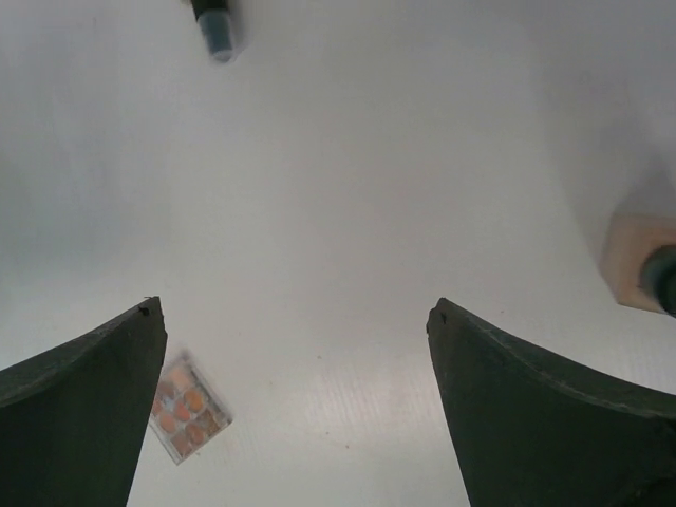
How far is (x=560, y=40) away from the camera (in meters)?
0.229

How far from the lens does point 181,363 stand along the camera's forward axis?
358mm

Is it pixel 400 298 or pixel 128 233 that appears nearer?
pixel 400 298

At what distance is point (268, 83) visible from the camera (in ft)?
0.961

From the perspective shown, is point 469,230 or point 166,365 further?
point 166,365

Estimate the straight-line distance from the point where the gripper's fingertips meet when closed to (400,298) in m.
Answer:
0.143

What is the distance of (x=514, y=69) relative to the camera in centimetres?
23.8

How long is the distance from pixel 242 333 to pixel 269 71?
18.3cm

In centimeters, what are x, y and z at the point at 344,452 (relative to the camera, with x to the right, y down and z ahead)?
(0.4, 13.7, 31.4)

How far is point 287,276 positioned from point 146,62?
193 millimetres

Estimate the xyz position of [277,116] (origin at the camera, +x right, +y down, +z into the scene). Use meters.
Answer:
(-0.040, -0.089, 0.294)

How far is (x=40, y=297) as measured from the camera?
42.3 cm

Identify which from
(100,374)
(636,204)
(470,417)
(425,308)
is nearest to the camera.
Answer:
(100,374)

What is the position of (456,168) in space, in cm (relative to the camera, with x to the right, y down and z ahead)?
(6.5, -4.7, 25.7)

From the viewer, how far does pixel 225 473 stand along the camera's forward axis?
0.362 metres

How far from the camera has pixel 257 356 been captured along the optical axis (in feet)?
1.084

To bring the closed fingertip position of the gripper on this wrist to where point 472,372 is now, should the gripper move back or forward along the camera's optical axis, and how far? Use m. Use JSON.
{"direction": "back", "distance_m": 0.035}

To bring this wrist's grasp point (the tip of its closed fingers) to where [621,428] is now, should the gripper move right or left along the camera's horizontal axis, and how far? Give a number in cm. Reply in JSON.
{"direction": "right", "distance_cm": 5.2}

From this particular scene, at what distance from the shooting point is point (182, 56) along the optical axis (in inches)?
12.41

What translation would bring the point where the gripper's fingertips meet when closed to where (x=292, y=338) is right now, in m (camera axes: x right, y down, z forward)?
(-0.019, 0.042, 0.167)

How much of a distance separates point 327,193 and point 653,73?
0.564 ft

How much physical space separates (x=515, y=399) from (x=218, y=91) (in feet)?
0.930

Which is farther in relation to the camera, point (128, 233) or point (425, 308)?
point (128, 233)

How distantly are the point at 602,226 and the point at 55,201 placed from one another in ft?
1.378

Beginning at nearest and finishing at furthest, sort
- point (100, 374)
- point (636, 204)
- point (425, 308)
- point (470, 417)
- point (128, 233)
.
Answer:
point (100, 374) → point (470, 417) → point (636, 204) → point (425, 308) → point (128, 233)

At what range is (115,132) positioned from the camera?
35.1 centimetres

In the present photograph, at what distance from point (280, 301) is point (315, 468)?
12.4 cm
